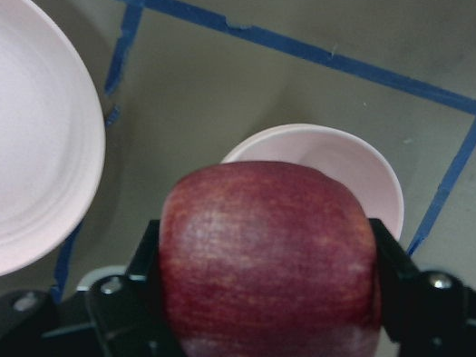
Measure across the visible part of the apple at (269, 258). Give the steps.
Actual size ≈ 6.6 cm
Opposite edges: (159, 258), (375, 258)
Size in pixels = 375 - 159 = 216 px
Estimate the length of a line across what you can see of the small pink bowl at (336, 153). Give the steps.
Actual size ≈ 9.6 cm
Opposite edges: (256, 134), (402, 199)
Size in pixels = √((402 - 256)² + (199 - 134)²) = 160 px
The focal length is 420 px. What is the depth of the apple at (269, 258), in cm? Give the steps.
Distance from the camera = focal length · actual size / size in pixels = 420 · 6.6 / 216 = 12.8 cm
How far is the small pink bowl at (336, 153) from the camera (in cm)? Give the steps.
Distance from the camera = focal length · actual size / size in pixels = 420 · 9.6 / 160 = 25.2 cm
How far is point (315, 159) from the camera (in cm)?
27.4
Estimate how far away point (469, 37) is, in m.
0.275
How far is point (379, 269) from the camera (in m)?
0.128
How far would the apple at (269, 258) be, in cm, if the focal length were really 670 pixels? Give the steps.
Distance from the camera = focal length · actual size / size in pixels = 670 · 6.6 / 216 = 20.5 cm
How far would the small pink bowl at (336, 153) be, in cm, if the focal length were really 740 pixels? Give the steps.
Distance from the camera = focal length · actual size / size in pixels = 740 · 9.6 / 160 = 44.4 cm
